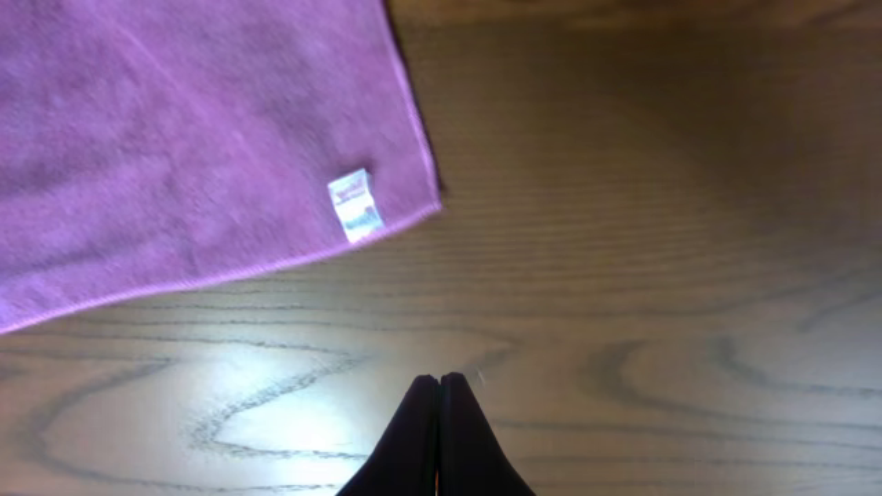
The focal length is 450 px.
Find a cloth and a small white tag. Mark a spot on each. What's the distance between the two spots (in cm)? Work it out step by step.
Cloth: at (195, 109), depth ≈ 23.0 cm
Small white tag: at (350, 188), depth ≈ 24.0 cm
Difference across the image ≈ 8.8 cm
Depth difference = 24.0 - 23.0 = 1.0 cm
Distance = sqrt(difference across the image^2 + depth difference^2) = sqrt(8.8^2 + 1.0^2) = 8.9 cm
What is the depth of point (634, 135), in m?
0.253
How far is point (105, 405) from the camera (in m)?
0.249
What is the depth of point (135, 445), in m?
0.253
